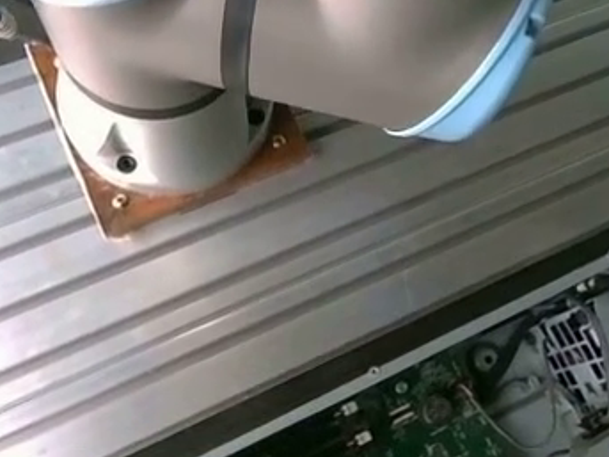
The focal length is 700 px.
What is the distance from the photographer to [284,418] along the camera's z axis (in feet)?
1.011

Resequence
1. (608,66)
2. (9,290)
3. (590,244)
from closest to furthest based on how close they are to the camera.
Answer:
1. (590,244)
2. (9,290)
3. (608,66)

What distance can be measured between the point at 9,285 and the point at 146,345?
101 millimetres

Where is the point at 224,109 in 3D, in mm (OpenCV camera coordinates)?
(-49, -74, 446)

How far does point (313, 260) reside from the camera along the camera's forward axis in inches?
20.09

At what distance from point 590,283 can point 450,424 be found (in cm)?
13.1

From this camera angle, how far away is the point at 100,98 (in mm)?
419

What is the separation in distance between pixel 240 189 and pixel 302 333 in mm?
115

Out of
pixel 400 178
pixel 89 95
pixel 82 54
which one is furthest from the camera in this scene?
pixel 400 178

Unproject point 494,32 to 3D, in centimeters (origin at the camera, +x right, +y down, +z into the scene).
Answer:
(8.5, -8.8, 31.0)

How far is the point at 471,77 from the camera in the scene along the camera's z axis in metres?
0.326

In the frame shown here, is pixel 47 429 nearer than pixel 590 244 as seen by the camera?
No

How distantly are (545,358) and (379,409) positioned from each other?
0.126 meters

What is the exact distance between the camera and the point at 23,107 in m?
0.532

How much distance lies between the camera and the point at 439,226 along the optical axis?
0.524 m

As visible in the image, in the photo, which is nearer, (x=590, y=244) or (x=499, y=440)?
(x=590, y=244)

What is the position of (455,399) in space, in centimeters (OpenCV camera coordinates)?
(10.1, 11.4, 46.1)

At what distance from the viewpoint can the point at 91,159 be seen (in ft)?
1.612

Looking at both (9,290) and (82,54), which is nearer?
(82,54)

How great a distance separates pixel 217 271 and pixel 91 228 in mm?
92

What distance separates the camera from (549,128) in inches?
21.93

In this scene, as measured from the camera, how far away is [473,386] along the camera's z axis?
0.477 metres

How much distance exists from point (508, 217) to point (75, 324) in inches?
12.68
